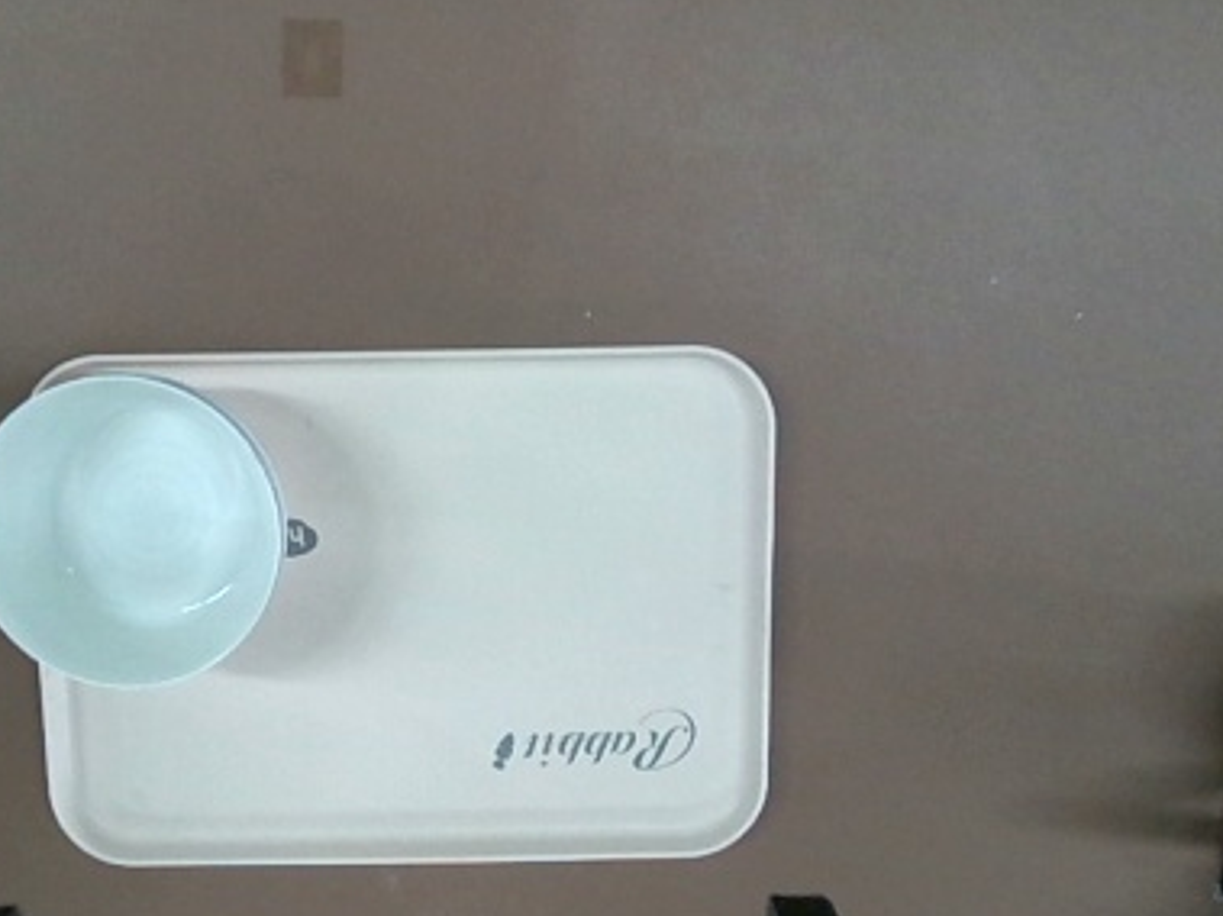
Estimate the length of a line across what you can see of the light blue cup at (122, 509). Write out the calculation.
Real size ≈ 11.9 cm
Opposite edges: (122, 375), (122, 685)
Apparent size = 685 − 375 = 310 px
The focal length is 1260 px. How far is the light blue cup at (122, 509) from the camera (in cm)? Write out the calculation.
Distance = focal length × real size / apparent size = 1260 × 11.9 / 310 = 48.4 cm
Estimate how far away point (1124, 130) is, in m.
0.496
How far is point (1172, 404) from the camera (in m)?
0.513
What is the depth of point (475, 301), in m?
0.507
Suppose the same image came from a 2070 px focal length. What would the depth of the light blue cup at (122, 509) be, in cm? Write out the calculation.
Distance = focal length × real size / apparent size = 2070 × 11.9 / 310 = 79.5 cm
